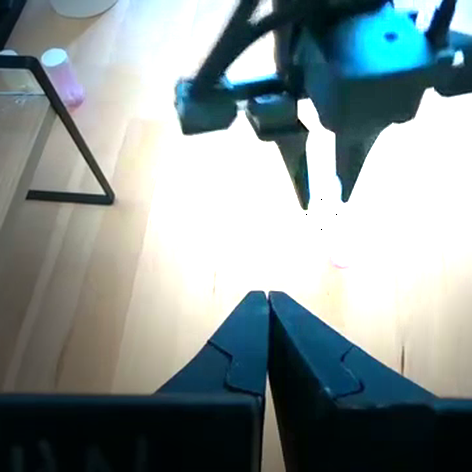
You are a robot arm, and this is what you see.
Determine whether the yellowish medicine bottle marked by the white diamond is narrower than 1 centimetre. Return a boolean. False
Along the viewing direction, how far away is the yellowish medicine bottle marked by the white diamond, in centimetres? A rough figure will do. 32
